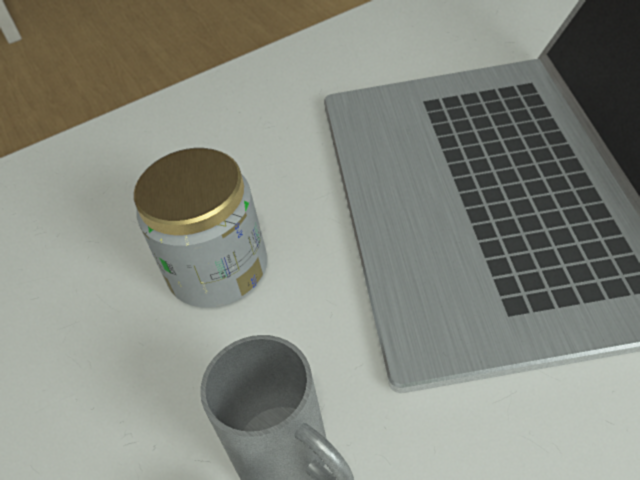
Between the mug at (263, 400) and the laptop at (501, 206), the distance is 258 millimetres.
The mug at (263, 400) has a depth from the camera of 455 millimetres.
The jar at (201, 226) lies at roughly 464 millimetres from the camera.
